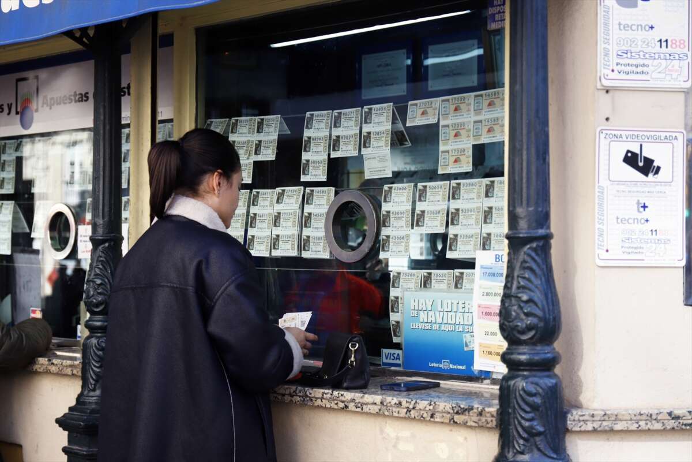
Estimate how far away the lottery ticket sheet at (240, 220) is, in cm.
450.0
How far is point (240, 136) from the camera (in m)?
4.51
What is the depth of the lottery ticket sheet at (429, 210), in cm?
387.9
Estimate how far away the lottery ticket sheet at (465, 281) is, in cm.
371.3
